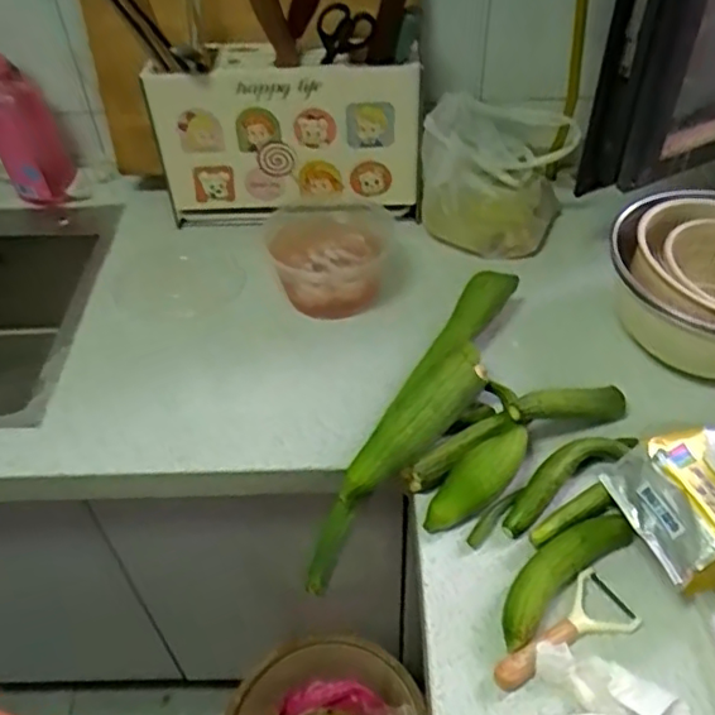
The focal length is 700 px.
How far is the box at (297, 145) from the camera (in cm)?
98.5
